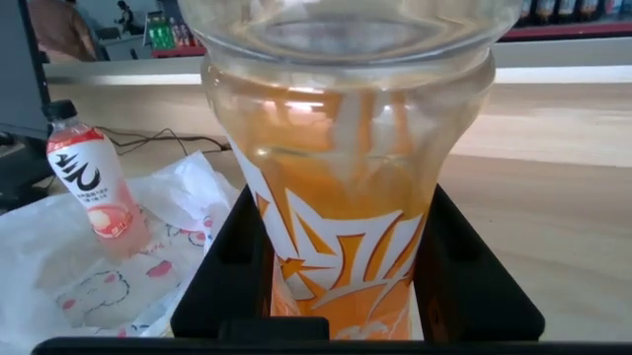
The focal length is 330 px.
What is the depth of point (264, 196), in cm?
7.9
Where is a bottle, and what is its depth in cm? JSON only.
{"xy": [84, 162], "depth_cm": 36.8}
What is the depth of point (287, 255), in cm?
8.4
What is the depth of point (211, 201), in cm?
44.4
